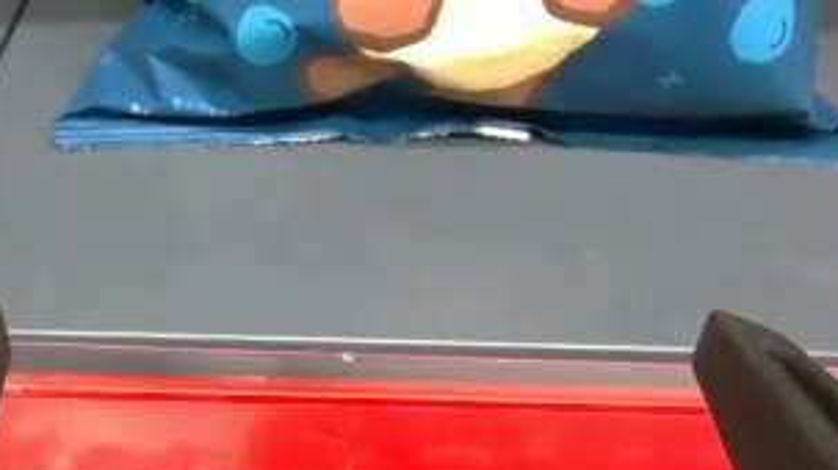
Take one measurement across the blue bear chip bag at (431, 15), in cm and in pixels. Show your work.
True span: about 17.0 cm
Endpoints: (139, 15), (817, 15)
Span in pixels = 817 - 139 = 678 px
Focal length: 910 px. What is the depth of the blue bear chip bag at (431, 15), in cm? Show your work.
Depth = focal length * true span / span in pixels = 910 * 17.0 / 678 = 22.8 cm
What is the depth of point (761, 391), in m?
0.106
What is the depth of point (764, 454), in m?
0.106
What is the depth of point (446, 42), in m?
0.212
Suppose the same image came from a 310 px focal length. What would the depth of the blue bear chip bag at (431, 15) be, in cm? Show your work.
Depth = focal length * true span / span in pixels = 310 * 17.0 / 678 = 7.8 cm
